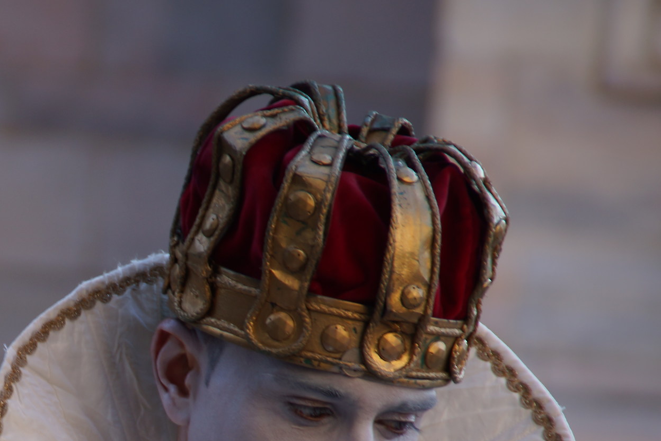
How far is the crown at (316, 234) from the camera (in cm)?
658.0
